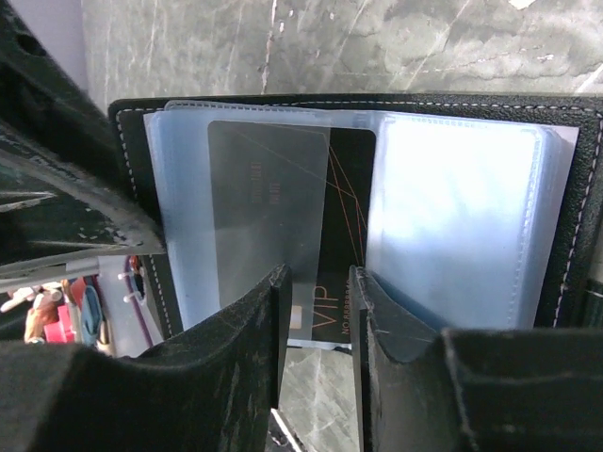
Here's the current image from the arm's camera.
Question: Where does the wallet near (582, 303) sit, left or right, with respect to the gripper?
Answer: Right.

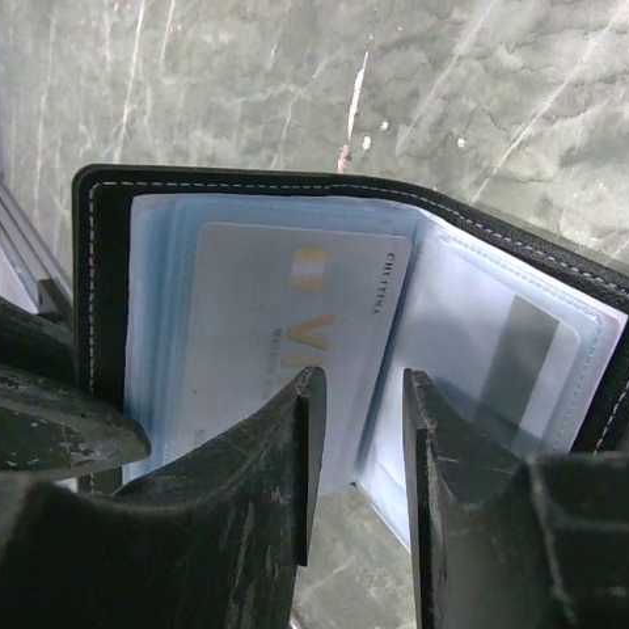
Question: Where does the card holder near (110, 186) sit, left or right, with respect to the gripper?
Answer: Left.

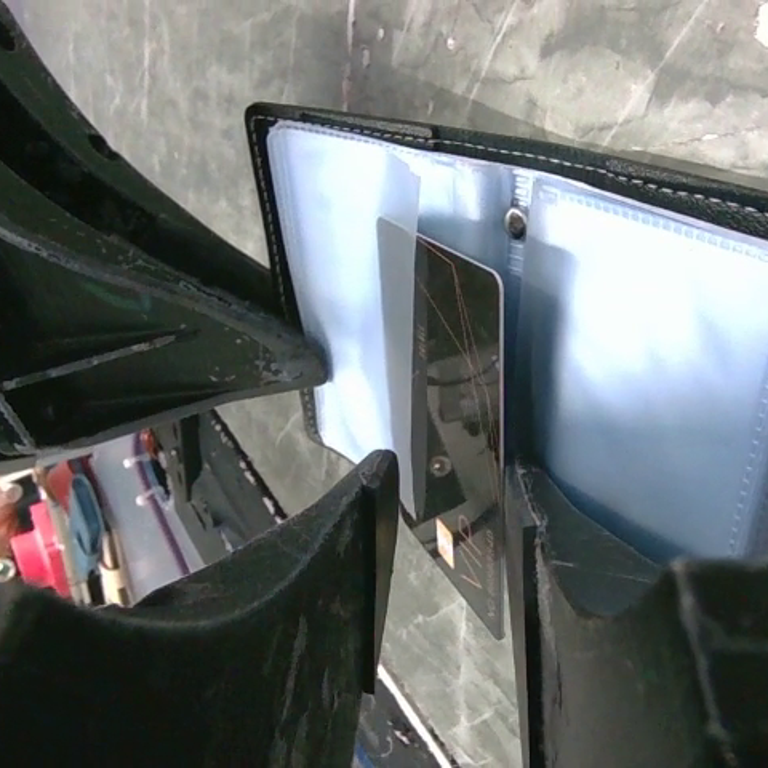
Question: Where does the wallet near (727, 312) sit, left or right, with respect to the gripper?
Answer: Right.

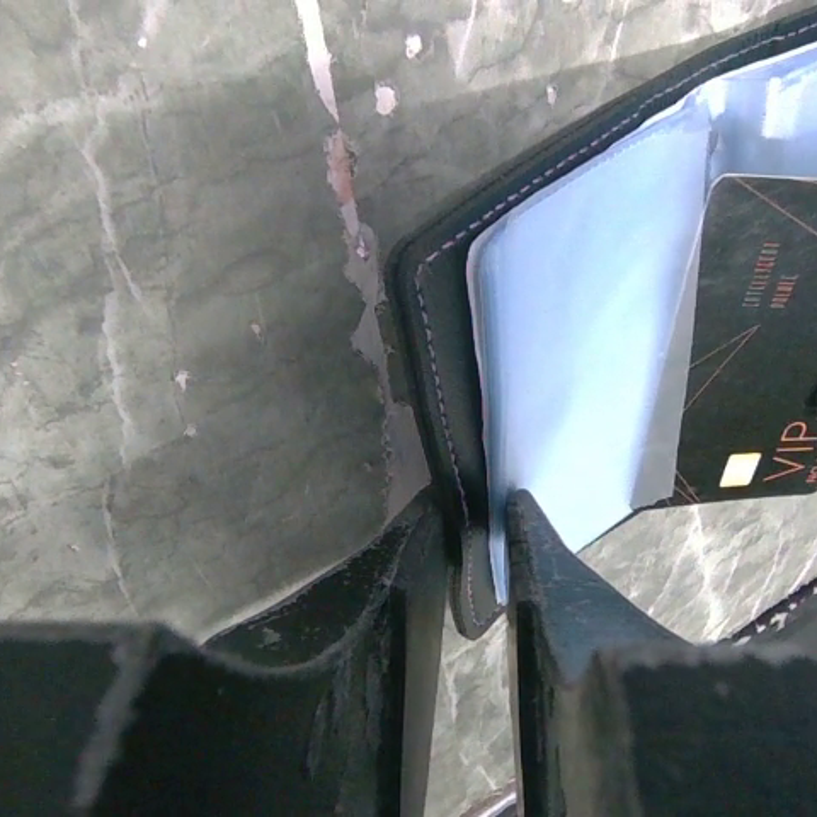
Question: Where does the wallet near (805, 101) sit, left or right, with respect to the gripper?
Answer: Right.

